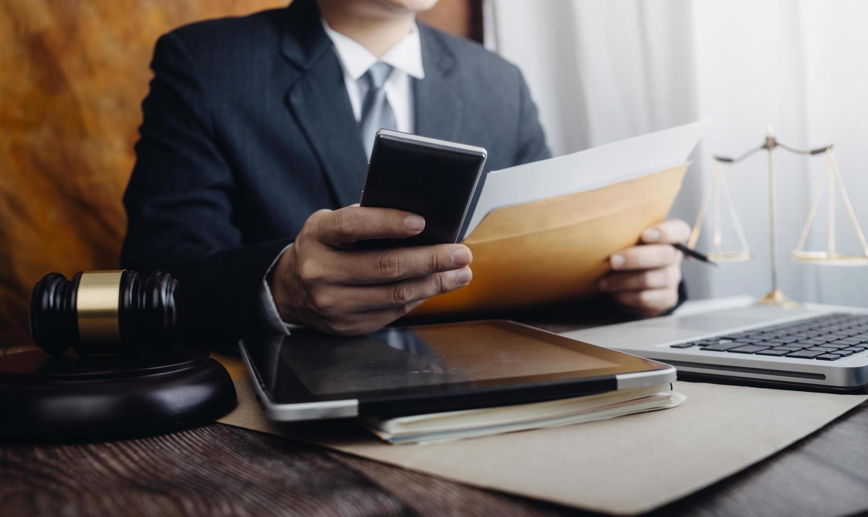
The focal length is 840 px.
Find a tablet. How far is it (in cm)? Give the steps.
Location: (434, 369)
Edge pixels: (250, 372), (674, 369)
Size in pixels = sqrt((674 - 250)**2 + (372 - 369)**2) = 424 px
Actual size ~ 22.7 cm
Depth = focal length * actual size / size in pixels = 840 * 22.7 / 424 = 45.0 cm
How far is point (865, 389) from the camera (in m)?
0.473
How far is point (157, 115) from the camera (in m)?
0.885
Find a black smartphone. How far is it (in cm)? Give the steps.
Location: (422, 183)
Edge pixels: (369, 168), (471, 199)
Size in pixels = sqrt((471 - 369)**2 + (199 - 168)**2) = 107 px
Actual size ~ 6.1 cm
Depth = focal length * actual size / size in pixels = 840 * 6.1 / 107 = 47.9 cm
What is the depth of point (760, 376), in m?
0.489
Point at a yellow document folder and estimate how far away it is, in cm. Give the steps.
Location: (556, 245)
Edge pixels: (410, 315), (687, 166)
Size in pixels = sqrt((687 - 410)**2 + (315 - 166)**2) = 315 px
Actual size ~ 24.4 cm
Depth = focal length * actual size / size in pixels = 840 * 24.4 / 315 = 65.1 cm
